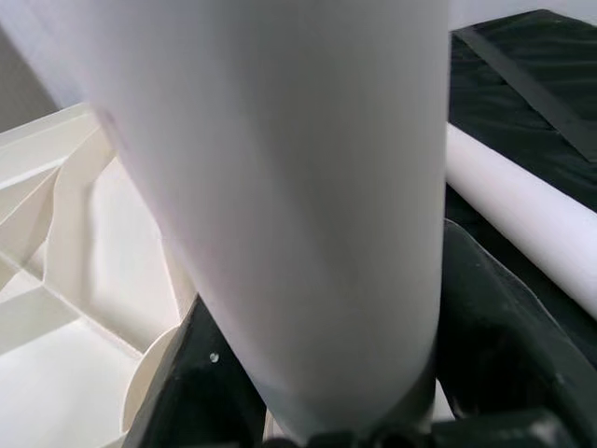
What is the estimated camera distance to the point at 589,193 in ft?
0.72

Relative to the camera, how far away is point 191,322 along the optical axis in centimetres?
6.8

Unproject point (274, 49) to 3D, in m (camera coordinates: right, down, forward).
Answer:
(-0.003, -0.018, 0.040)

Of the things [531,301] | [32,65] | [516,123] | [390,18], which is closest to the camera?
[390,18]

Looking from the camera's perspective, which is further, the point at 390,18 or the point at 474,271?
the point at 474,271

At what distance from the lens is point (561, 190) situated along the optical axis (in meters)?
0.22

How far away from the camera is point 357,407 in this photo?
61mm

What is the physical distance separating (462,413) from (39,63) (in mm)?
522

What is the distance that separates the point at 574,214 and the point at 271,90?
213 mm

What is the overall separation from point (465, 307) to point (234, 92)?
0.05 m

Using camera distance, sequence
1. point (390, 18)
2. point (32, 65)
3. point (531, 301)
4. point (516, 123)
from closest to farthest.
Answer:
point (390, 18), point (531, 301), point (516, 123), point (32, 65)

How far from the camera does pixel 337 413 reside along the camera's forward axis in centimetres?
6.2

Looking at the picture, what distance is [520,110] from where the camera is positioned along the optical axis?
308 millimetres

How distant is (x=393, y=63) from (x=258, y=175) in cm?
2.1

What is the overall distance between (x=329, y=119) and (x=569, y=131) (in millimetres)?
309

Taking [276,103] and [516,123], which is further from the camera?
[516,123]

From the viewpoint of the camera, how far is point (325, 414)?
0.206 feet

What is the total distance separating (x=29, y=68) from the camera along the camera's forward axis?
0.42 meters

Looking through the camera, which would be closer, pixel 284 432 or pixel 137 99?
pixel 137 99

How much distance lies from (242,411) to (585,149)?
29.1 cm

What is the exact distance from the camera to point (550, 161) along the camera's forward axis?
9.73 inches

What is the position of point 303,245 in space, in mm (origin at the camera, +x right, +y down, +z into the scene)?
(1, 4, 53)

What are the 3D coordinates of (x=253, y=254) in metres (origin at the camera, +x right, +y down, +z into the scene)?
(-0.007, 0.005, 0.055)
